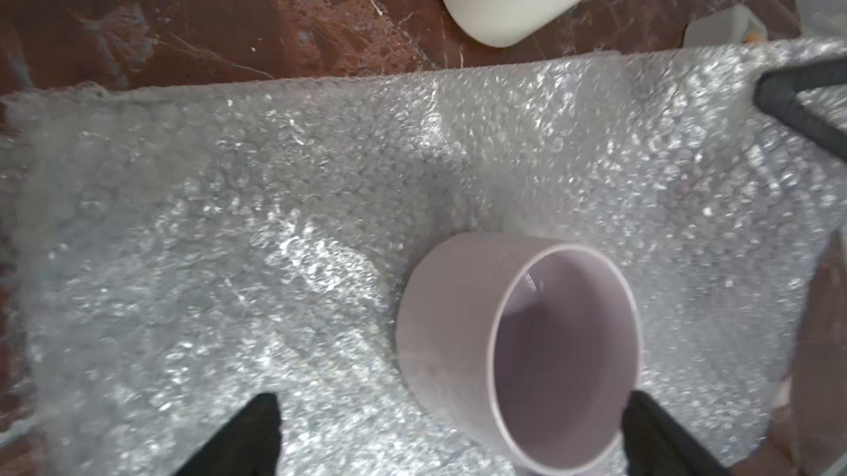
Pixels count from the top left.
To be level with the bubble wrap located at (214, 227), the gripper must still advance 0.107 m.
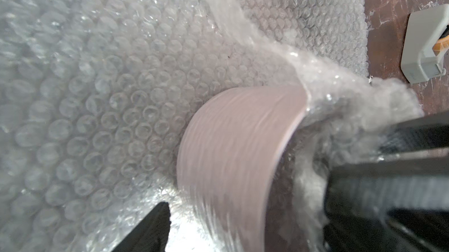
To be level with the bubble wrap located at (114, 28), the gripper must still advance 0.060 m.
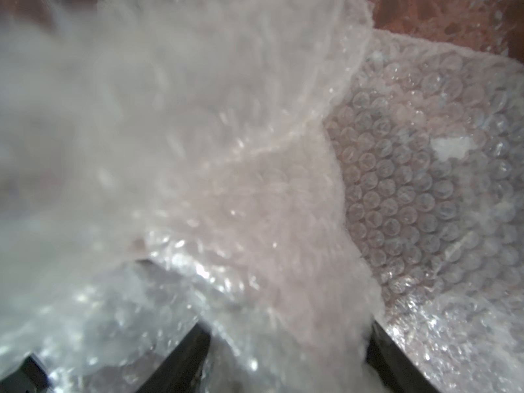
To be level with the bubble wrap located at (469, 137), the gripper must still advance 0.057 m.
